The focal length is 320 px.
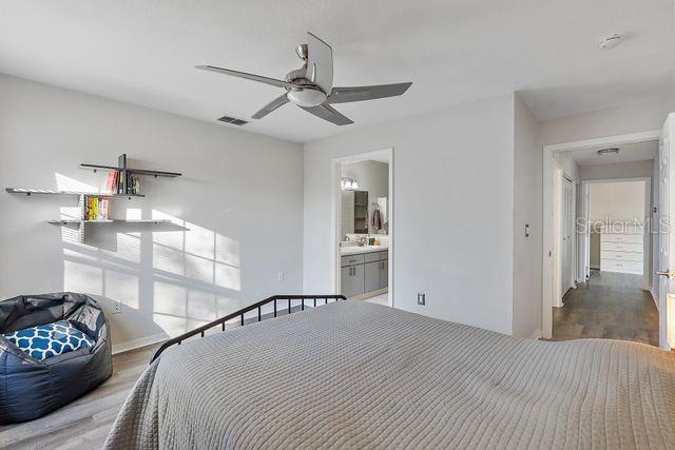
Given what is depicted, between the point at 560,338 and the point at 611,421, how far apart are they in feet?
10.1

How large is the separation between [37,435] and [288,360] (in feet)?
6.04

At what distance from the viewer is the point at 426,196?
11.0 ft

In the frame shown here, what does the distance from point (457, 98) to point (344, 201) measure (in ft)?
9.88

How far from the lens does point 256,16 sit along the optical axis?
177 centimetres

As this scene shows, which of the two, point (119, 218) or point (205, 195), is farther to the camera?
point (205, 195)

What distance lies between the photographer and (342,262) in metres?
4.52

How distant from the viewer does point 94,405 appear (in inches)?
87.4

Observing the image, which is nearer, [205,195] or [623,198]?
[205,195]

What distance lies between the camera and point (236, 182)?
13.0ft

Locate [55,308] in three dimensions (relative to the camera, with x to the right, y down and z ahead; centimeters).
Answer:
(-235, 69, 264)

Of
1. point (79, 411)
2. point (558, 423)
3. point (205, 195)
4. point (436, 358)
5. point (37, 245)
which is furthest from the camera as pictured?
point (205, 195)

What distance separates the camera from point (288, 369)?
1286 millimetres

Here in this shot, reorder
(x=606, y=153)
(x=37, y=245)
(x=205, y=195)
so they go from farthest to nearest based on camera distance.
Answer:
(x=606, y=153) > (x=205, y=195) > (x=37, y=245)

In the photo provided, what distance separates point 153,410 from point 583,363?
1.84 metres

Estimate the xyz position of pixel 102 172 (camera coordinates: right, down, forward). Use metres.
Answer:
(-2.20, -0.49, 2.97)

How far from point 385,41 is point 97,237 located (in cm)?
300

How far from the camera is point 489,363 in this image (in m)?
1.42

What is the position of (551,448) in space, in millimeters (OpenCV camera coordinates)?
(572, 598, 850)

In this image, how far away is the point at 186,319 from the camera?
3543mm

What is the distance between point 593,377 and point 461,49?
1968 millimetres

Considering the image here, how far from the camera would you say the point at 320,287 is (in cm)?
448

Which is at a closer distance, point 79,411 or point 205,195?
point 79,411
